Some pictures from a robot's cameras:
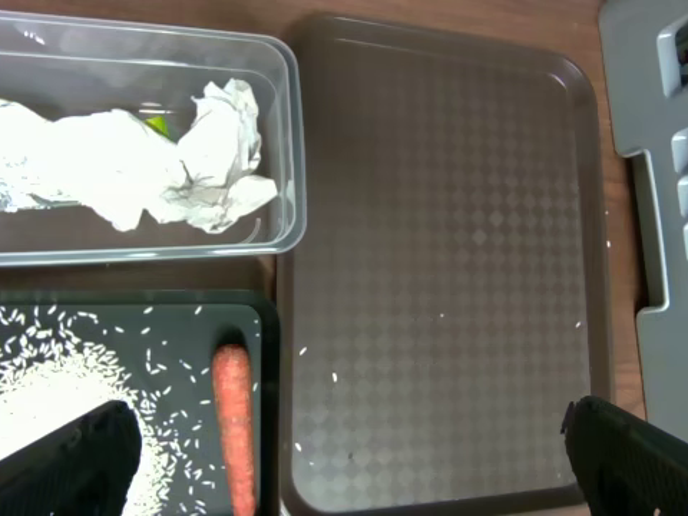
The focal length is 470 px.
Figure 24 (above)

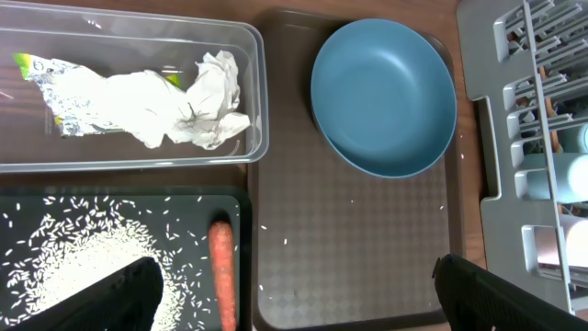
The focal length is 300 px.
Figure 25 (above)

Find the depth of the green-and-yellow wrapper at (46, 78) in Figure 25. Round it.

0.28 m

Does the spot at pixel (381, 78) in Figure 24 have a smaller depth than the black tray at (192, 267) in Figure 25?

nope

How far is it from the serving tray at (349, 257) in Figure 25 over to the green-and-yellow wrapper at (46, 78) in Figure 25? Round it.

0.38 m

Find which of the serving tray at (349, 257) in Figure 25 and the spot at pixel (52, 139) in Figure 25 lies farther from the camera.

the serving tray at (349, 257) in Figure 25

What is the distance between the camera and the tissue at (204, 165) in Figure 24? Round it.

0.32 m

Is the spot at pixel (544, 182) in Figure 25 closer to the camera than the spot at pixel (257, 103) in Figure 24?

nope

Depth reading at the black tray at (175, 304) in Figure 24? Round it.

0.34 m

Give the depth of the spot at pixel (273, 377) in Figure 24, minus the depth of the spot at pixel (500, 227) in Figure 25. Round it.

-0.07 m

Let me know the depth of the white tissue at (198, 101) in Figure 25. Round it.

0.32 m

